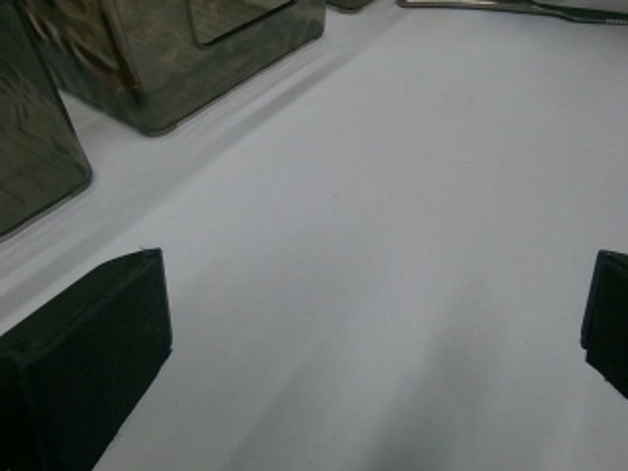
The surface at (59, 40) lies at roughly 0.198 m from the camera.
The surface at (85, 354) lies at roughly 0.067 m from the camera.
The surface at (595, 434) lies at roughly 0.126 m from the camera.
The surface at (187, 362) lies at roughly 0.140 m from the camera.
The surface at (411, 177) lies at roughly 0.200 m from the camera.
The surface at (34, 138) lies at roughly 0.159 m from the camera.
